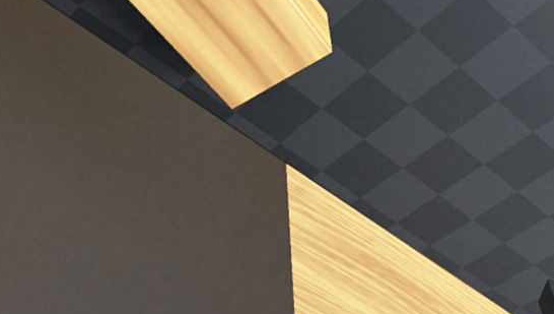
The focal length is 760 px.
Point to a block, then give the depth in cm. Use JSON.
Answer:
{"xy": [226, 3], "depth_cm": 19.2}

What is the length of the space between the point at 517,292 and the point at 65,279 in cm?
21.6

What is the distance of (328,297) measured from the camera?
5.594 feet

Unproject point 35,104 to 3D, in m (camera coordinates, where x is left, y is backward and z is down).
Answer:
(0.141, -0.440, -0.031)

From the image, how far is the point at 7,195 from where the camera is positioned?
1.267 ft

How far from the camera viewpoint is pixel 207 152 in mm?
539

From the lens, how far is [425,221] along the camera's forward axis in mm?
279

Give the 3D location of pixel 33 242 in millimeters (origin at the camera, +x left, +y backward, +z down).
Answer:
(123, -381, 43)

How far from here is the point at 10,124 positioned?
416 mm

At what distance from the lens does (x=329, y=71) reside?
9.13 inches

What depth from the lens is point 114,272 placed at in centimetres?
40.9

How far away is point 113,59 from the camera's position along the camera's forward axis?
1.711 ft
